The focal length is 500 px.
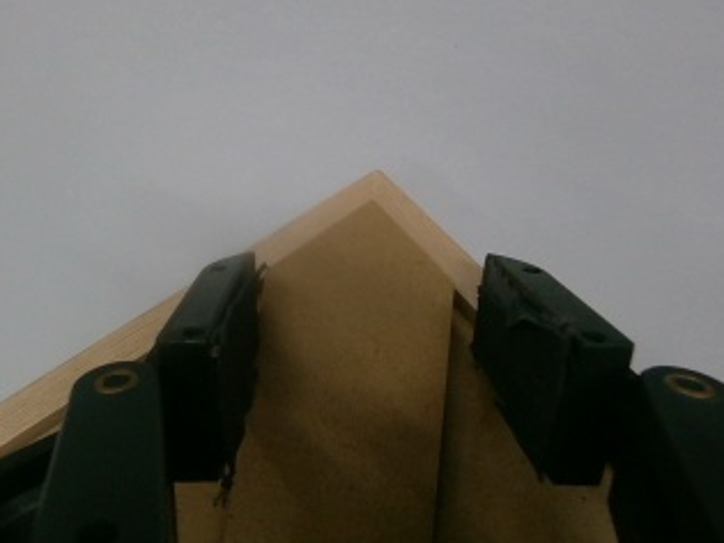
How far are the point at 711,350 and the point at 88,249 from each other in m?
0.19

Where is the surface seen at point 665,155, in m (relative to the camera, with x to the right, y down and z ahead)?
(0.106, -0.041, 0.184)

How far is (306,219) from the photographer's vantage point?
0.442ft

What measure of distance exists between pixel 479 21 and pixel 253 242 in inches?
5.44

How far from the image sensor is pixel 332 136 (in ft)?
0.59

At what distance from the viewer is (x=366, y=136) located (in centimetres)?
18.0

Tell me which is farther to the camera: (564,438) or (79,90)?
(79,90)

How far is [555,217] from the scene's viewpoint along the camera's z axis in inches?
6.65

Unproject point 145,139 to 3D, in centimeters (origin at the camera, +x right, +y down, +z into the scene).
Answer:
(-7.9, -4.8, 17.5)

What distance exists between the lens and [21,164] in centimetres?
16.6

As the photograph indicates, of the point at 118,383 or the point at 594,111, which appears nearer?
the point at 118,383

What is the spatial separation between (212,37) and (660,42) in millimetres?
183

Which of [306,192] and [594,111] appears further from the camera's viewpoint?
[594,111]

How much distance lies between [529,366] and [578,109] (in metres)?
0.14

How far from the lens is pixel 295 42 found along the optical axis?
0.662ft

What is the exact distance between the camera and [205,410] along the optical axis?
7.1cm

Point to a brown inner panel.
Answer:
[350, 385]

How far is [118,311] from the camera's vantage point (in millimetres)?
143
